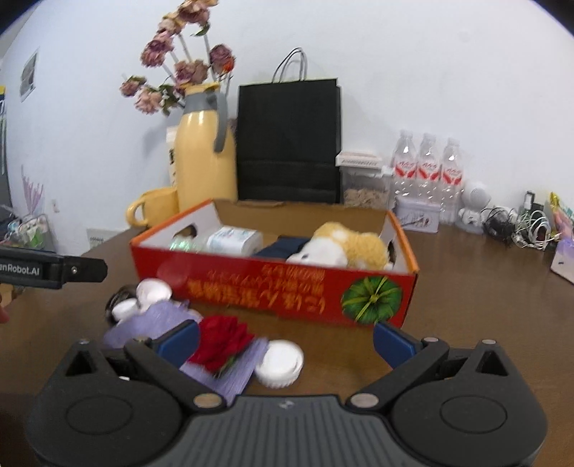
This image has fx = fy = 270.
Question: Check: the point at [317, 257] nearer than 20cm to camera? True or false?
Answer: False

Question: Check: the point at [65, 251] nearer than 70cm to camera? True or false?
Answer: False

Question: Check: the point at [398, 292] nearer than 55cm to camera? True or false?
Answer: True

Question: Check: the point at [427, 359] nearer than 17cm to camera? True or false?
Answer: True

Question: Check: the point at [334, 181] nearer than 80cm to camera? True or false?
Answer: True

